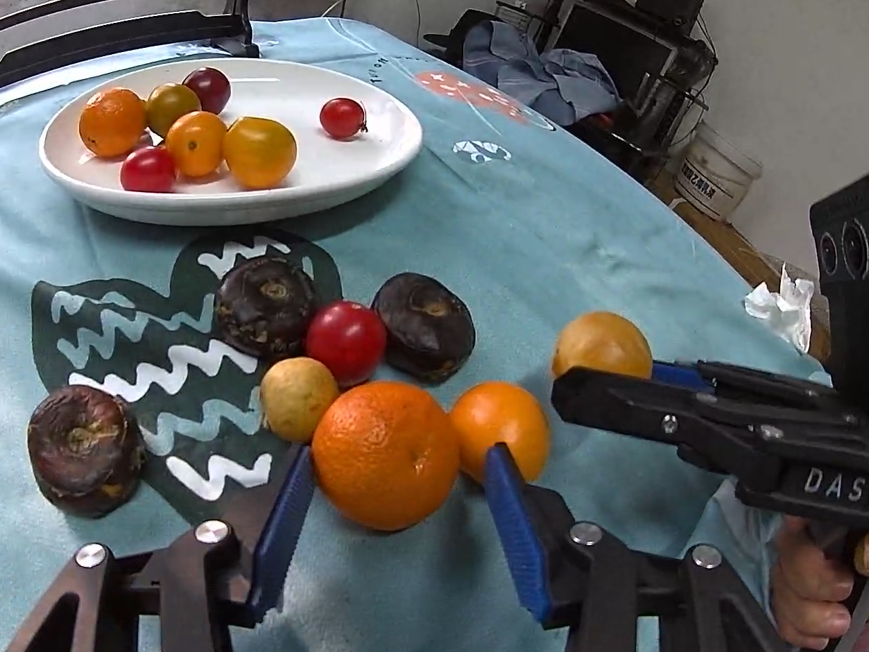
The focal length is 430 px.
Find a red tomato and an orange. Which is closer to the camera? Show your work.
Red tomato: at (345, 338), depth ≈ 14.4 cm
Orange: at (383, 445), depth ≈ 10.8 cm
Depths: 10.8 < 14.4
Answer: orange
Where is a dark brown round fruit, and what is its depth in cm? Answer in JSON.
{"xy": [83, 433], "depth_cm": 10.1}
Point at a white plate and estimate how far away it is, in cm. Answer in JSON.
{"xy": [368, 154], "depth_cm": 26.8}
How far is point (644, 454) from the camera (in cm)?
16.6
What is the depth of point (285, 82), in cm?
31.1
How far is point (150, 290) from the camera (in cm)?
16.2
